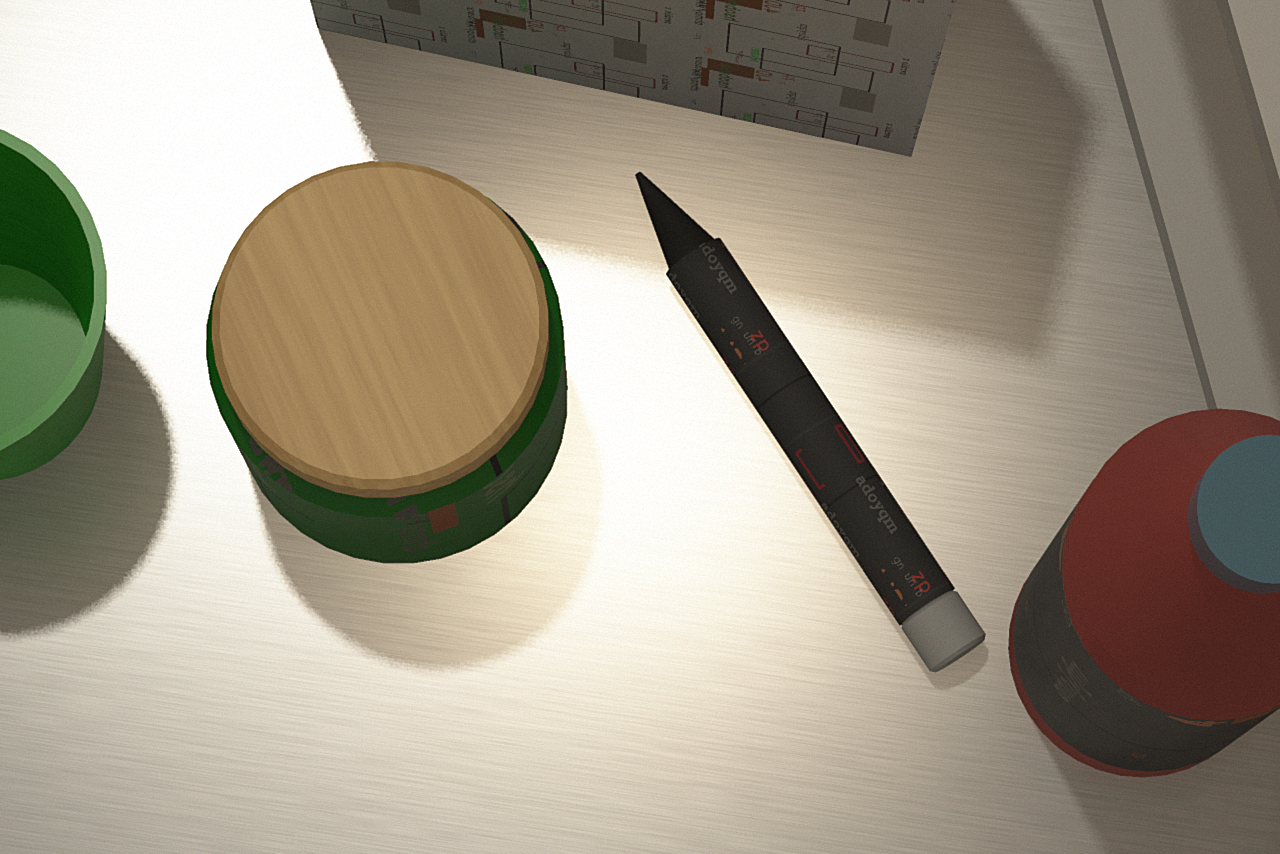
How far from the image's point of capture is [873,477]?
0.97 meters

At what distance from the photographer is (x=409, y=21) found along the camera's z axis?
3.211 ft

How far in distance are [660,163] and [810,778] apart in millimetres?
162

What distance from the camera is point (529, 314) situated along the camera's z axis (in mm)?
893

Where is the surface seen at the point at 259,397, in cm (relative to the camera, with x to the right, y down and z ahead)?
(-8.7, -0.7, 88.9)

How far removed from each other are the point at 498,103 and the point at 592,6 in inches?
3.00

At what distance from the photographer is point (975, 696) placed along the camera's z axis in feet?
3.19

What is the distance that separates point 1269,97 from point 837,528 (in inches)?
6.98

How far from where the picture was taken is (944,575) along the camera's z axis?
0.97m

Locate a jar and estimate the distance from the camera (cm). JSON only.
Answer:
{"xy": [390, 361], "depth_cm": 89.1}

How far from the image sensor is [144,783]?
968mm

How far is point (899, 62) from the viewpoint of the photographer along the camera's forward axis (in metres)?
0.92

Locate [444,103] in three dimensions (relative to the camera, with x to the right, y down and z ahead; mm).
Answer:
(-50, -83, 1001)

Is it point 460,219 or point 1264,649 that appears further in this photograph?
point 460,219

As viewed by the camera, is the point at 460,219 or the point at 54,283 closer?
the point at 460,219

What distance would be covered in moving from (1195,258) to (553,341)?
0.18 meters

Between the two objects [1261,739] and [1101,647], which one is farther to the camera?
[1261,739]

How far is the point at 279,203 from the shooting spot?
898mm
